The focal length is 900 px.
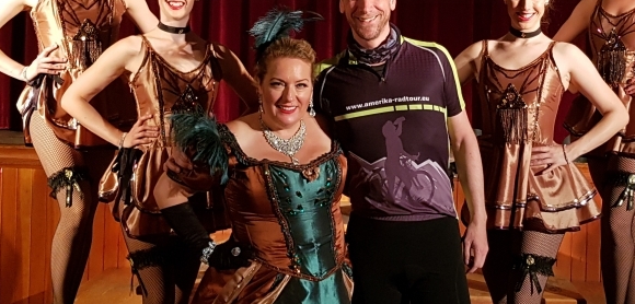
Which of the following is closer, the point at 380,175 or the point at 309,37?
the point at 380,175

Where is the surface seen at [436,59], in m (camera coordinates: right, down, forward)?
(0.30, -0.23, 2.24)

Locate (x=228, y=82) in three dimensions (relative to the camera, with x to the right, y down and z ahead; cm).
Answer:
(-26, -21, 270)

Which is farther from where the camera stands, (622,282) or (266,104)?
(622,282)

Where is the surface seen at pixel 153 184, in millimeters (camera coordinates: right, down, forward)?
(-450, 88, 2518)

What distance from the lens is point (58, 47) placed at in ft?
9.42

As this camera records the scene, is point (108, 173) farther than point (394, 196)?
Yes

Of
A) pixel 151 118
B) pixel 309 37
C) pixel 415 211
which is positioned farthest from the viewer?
pixel 309 37

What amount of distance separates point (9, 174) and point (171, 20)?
1883 mm

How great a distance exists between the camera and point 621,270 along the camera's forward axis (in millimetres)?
2882

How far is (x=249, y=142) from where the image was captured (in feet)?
7.21

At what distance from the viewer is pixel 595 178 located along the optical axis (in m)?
3.04

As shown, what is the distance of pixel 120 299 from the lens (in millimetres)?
3728

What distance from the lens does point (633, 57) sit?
2807 millimetres

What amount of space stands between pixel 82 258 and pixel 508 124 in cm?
149

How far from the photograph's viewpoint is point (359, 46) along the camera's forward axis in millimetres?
2229

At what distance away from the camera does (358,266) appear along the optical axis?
222 cm

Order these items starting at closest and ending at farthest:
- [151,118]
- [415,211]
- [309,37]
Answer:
[415,211]
[151,118]
[309,37]

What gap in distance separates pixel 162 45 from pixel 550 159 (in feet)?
3.81

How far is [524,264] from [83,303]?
1.92m

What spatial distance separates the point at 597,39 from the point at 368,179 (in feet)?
3.71

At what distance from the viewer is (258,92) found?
7.93 feet

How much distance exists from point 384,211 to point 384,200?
3 cm
